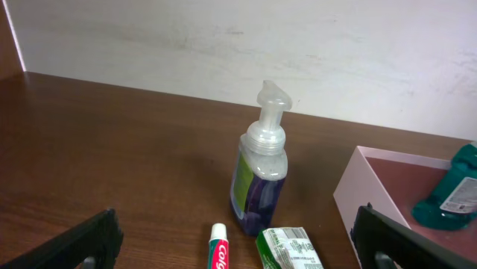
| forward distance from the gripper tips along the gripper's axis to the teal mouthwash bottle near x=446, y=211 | 17.4 cm |
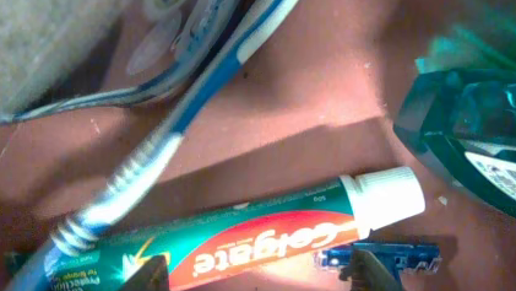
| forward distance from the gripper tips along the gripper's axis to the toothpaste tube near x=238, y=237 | 3.4 cm |
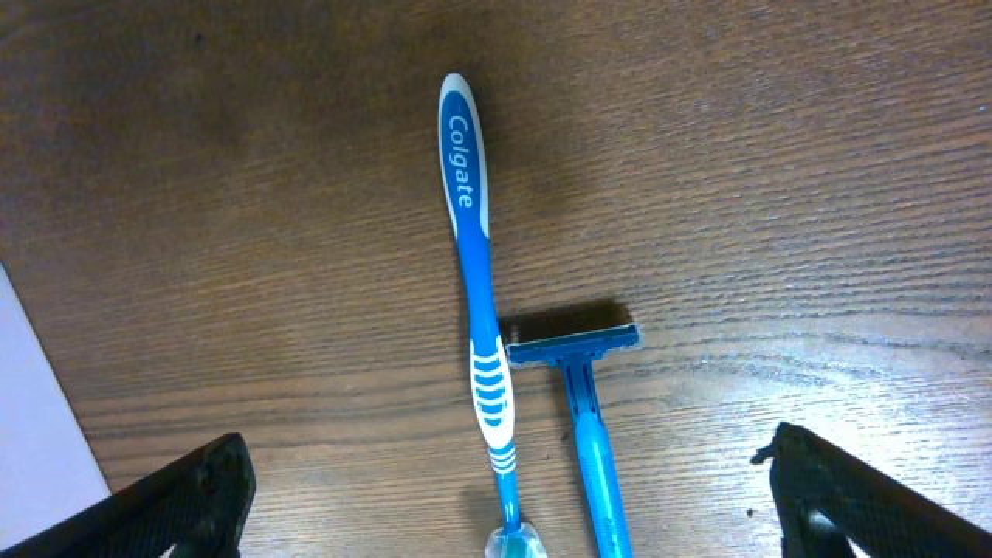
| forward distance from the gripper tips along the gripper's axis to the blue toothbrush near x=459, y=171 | 7.4 cm |
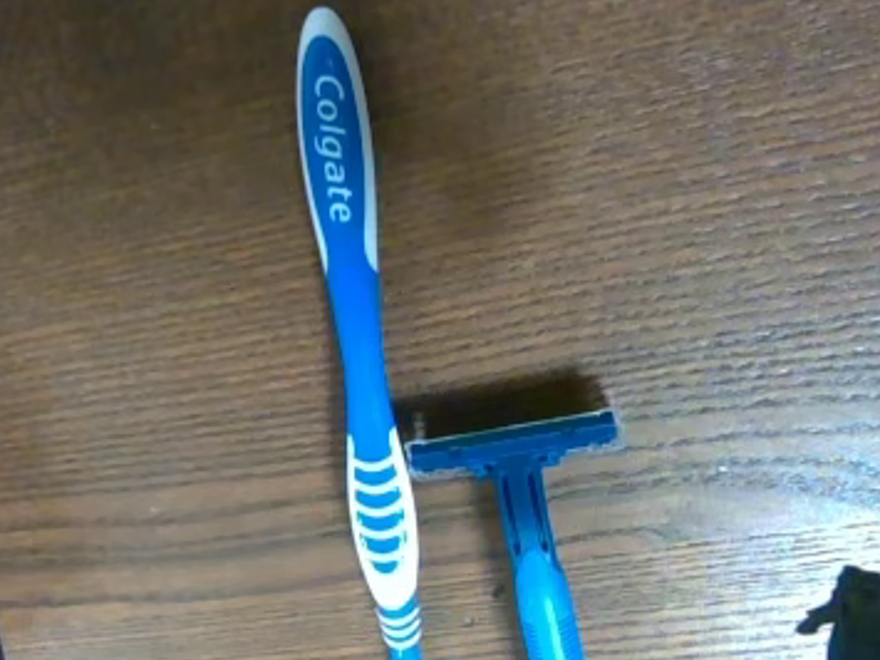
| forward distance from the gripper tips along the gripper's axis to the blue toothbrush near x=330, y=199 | 7.2 cm |
